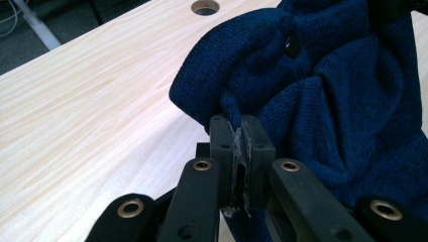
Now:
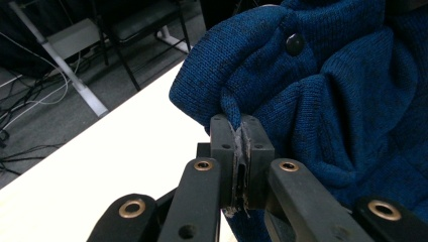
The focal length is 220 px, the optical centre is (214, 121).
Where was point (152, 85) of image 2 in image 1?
[116, 20]
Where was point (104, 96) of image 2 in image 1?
[64, 37]
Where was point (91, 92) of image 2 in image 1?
[48, 29]
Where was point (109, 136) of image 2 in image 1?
[58, 72]
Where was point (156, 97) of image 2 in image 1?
[120, 34]
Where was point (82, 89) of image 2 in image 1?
[36, 24]
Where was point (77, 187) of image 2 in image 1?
[12, 125]
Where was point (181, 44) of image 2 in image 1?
out of view
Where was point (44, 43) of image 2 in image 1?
out of view
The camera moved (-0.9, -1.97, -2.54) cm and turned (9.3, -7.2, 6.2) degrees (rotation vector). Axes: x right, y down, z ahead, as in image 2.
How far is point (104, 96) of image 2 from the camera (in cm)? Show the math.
Match in image 1: (64, 37)
Lens distortion: small
Without the rotation = (64, 37) rotated by (-9.3, 7.2, -6.2) degrees = (101, 93)
Disparity in x = 101 - 104 = -3 px, too small to triangulate
Estimated depth ≈ 152.7 cm
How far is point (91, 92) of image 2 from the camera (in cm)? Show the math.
Match in image 1: (48, 29)
Lens distortion: small
Without the rotation = (48, 29) rotated by (-9.3, 7.2, -6.2) degrees = (88, 89)
Disparity in x = 88 - 91 = -3 px, too small to triangulate
Estimated depth ≈ 152.5 cm
